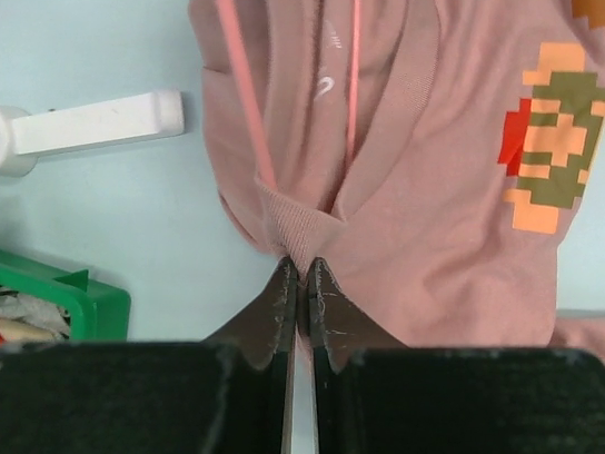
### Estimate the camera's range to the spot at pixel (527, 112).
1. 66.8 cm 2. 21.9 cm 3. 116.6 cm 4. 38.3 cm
2

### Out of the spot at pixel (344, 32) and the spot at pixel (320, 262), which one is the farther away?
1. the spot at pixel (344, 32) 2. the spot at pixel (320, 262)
1

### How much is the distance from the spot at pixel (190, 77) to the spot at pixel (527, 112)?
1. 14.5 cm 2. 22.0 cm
2

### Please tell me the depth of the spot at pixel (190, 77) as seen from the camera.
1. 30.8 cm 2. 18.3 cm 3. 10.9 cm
1

